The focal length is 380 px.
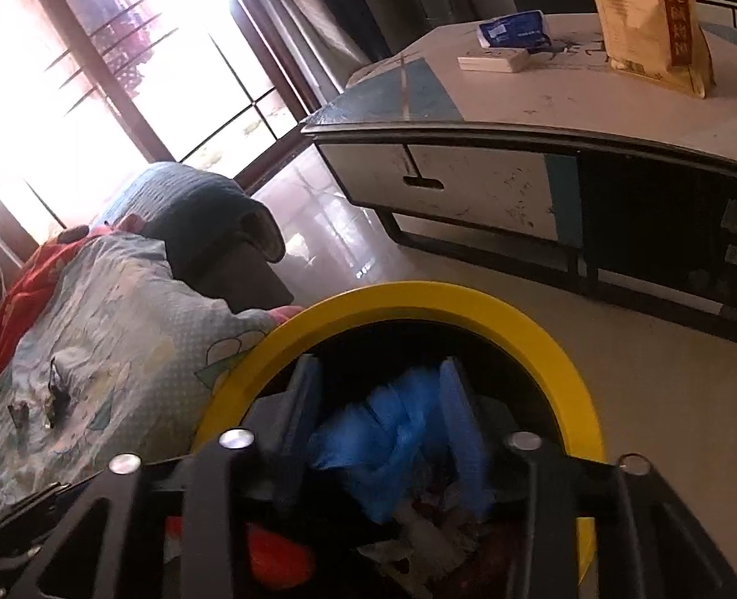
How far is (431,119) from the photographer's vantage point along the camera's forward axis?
2.011 ft

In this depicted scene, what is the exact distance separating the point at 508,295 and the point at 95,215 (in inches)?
72.22

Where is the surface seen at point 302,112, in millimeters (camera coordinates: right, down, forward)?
(-390, -1068, 1985)

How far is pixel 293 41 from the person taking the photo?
1.61 meters

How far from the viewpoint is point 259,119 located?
189.1 cm

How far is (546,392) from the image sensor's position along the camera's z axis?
0.611 ft

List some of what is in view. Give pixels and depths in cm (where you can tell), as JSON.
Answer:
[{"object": "blue rag", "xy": [382, 444]}, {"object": "patterned bedsheet", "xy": [122, 313], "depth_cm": 33.6}]

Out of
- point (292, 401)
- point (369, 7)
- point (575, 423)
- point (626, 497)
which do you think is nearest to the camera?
point (626, 497)

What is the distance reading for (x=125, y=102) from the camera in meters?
1.34

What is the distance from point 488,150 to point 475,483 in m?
0.60

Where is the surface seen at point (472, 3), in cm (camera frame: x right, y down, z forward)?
(61.7, -176.0, 170.7)

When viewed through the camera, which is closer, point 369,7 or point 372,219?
point 372,219

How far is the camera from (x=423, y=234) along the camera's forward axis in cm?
105.1

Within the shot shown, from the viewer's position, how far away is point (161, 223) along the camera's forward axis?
800mm

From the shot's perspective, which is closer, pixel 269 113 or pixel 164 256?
pixel 164 256

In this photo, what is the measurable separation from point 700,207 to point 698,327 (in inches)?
13.69

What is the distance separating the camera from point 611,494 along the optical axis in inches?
2.50

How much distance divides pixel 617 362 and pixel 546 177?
393mm
